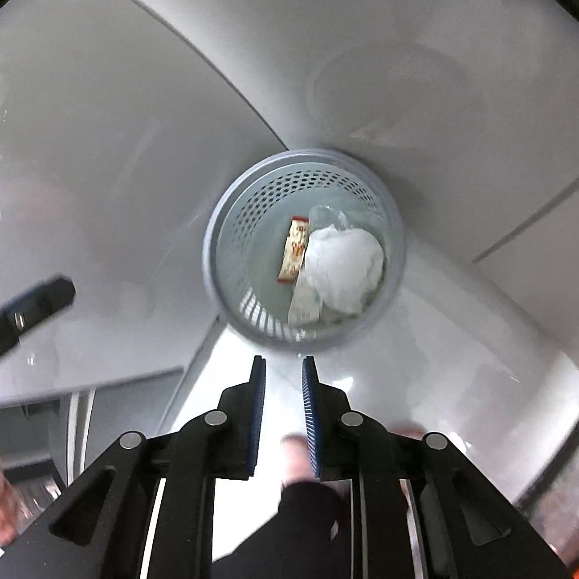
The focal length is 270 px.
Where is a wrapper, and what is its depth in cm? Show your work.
Pixel: (295, 255)
Opposite edges: (286, 283), (302, 218)
Apparent span = sqrt((302 - 286)^2 + (283 - 218)^2) = 67 px
Actual span: about 12.3 cm
Distance = focal length * actual span / apparent span = 270 * 12.3 / 67 = 49.6 cm
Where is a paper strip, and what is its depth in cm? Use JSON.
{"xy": [303, 305], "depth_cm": 46.0}
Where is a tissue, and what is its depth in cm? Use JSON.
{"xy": [344, 268], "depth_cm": 45.5}
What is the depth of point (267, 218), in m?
0.440
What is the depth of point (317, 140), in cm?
31.0
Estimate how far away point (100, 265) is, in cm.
27.9
